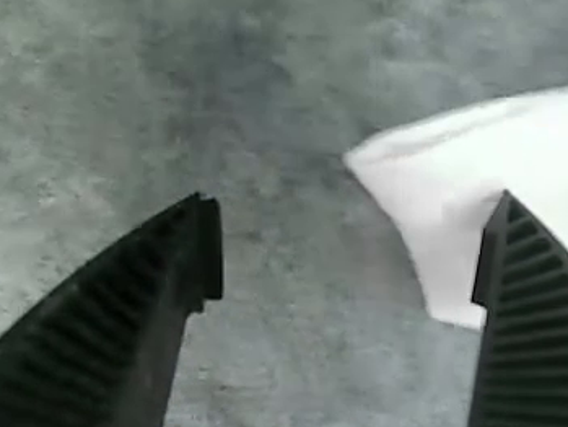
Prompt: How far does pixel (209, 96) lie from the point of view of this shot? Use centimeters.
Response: 12.8

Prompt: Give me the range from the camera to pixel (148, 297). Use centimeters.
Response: 10.9

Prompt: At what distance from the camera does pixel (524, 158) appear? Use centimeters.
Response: 13.4

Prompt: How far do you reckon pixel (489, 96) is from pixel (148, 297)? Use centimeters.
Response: 6.5

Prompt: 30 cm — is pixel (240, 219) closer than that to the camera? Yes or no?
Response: Yes

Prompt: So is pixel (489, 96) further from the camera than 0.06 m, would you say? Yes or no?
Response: Yes

